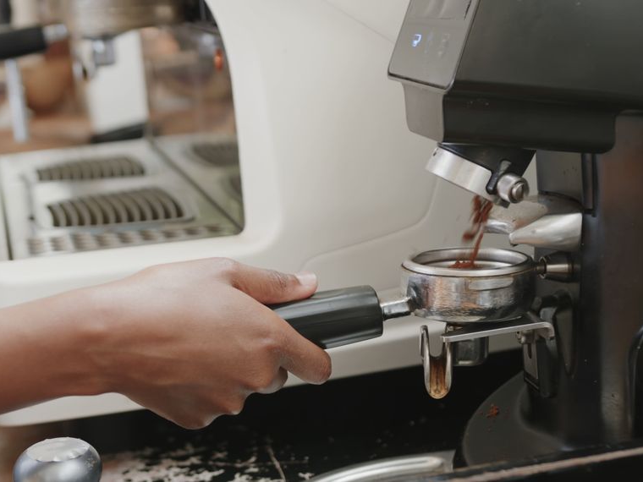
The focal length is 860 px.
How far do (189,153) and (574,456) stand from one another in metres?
0.59

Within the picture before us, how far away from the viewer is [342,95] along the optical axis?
2.02 ft

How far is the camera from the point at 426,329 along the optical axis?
0.47 m

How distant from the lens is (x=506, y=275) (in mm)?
453

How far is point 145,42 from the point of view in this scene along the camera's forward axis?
107 centimetres

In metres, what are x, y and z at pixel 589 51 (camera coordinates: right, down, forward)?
(0.13, -0.09, 0.42)

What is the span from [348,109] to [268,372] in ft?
0.76

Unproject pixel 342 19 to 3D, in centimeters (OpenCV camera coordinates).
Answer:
(1, -16, 61)

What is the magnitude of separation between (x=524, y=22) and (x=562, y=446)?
250mm

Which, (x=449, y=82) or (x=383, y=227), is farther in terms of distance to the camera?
(x=383, y=227)

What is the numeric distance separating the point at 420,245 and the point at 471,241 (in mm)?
37

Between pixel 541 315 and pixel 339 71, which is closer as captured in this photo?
pixel 541 315

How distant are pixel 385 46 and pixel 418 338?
21cm

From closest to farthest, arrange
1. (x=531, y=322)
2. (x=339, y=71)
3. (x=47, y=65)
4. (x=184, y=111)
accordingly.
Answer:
(x=531, y=322) → (x=339, y=71) → (x=184, y=111) → (x=47, y=65)

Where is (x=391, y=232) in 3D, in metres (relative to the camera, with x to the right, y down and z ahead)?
(0.05, -0.01, 0.62)

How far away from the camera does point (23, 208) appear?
80 cm

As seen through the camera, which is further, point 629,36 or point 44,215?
point 44,215

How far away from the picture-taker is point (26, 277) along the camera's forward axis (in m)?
0.58

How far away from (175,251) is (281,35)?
17 cm

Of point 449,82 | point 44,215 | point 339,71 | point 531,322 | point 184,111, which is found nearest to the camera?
point 449,82

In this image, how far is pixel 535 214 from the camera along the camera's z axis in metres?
0.49

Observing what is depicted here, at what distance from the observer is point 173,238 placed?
66 centimetres

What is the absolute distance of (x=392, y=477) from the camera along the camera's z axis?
0.55 meters
